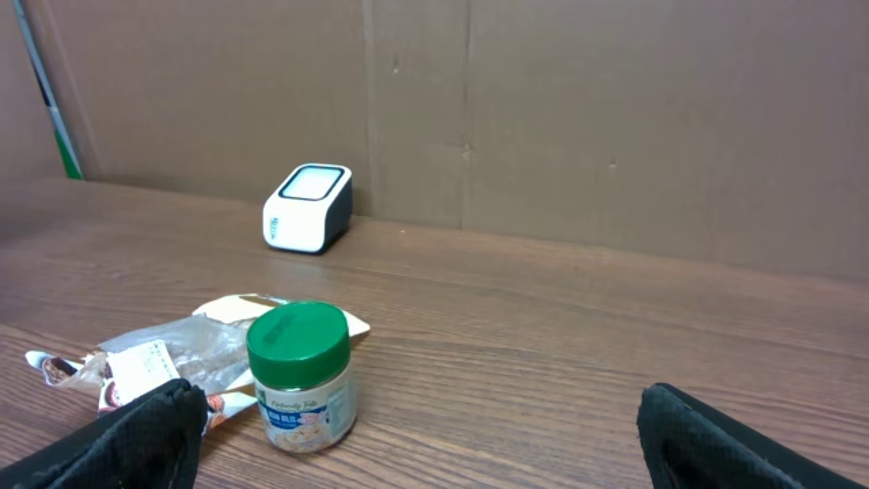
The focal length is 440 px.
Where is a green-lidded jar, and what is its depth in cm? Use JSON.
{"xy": [300, 351], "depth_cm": 27.3}
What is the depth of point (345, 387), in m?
0.30
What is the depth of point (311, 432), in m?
0.29
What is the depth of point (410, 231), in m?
0.65
